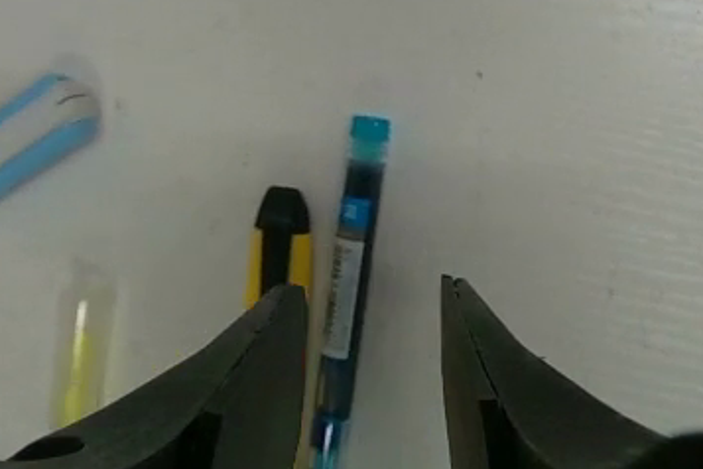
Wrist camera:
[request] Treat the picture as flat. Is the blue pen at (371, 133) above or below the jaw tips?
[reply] Above.
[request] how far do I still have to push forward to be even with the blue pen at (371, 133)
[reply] Approximately 51 mm.
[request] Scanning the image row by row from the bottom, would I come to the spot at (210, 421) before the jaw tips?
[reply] Yes.
